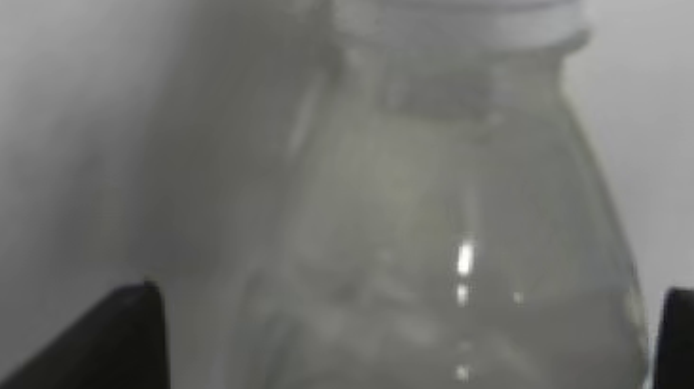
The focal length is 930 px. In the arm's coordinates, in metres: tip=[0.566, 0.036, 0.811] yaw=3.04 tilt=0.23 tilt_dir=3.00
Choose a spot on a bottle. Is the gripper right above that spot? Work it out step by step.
Bottle: at (438, 363)
Spot straight below the gripper: (355, 228)
Gap right in the picture ≈ 0.011 m
Gap up in the picture ≈ -0.021 m
Picture right, in the arm's axes = (cos(yaw), sin(yaw)) = (cos(3.04), sin(3.04)) = (-0.995, 0.101)
Picture up, in the arm's axes = (-sin(yaw), cos(yaw)) = (-0.101, -0.995)
Move = gap right · picture right + gap up · picture up = 0.011 · (-0.995, 0.101) + (-0.021) · (-0.101, -0.995) = (-0.009, 0.022) m
New position = tip + move = (0.566, 0.036) + (-0.009, 0.022) = (0.557, 0.058) m
Distance to move = √((-0.009)² + 0.022²) = 0.024 m
Lined up (within 0.02 m)? 0.024 ≥ 0.02, so no
